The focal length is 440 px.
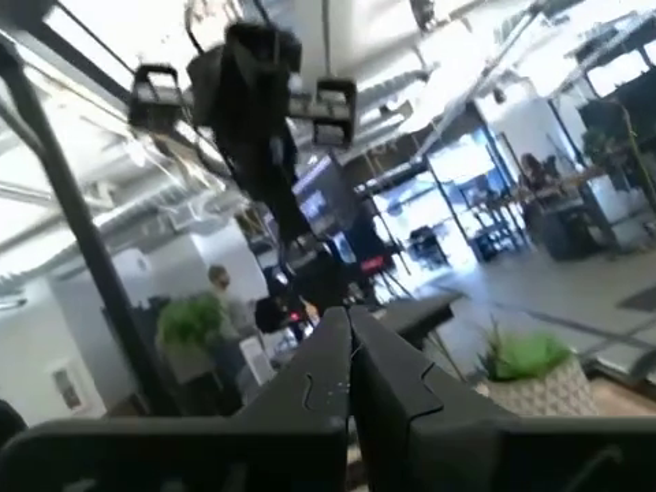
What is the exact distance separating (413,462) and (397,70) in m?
5.502

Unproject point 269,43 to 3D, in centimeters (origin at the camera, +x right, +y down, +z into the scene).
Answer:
(-5.0, -17.4, 37.8)

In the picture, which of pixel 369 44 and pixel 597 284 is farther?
pixel 369 44

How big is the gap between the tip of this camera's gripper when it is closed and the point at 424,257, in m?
5.587

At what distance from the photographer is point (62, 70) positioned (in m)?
1.704

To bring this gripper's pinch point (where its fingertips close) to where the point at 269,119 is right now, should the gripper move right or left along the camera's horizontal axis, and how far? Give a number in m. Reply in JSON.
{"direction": "left", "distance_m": 0.051}

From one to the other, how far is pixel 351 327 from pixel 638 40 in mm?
5570

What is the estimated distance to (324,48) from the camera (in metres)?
4.290

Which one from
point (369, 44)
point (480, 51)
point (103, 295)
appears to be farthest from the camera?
point (480, 51)

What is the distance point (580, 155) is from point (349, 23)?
9.279 ft

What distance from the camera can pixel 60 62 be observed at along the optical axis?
1665 mm

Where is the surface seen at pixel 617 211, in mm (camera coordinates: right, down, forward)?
(2974, -359, 4650)

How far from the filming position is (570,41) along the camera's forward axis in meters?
4.759

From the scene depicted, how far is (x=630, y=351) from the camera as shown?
2.535 metres

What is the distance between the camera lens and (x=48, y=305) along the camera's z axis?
4908 mm

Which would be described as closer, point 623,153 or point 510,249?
point 623,153

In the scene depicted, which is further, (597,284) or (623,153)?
(623,153)

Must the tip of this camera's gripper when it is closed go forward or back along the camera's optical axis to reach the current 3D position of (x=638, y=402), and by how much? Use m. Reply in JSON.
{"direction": "forward", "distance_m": 0.554}

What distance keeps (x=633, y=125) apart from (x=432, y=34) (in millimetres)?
2165

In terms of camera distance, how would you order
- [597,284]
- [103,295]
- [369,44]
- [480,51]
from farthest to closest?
1. [480,51]
2. [369,44]
3. [597,284]
4. [103,295]

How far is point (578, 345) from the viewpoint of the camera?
2.914m

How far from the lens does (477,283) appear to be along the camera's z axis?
541.2cm

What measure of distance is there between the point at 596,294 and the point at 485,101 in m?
2.731

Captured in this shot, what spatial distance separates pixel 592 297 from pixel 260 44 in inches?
154.39

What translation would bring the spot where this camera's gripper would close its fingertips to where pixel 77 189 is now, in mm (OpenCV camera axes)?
(-480, -127, 705)

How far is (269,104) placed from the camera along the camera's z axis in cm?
33.6

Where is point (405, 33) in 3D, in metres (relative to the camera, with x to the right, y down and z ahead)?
(0.783, -2.164, 4.542)
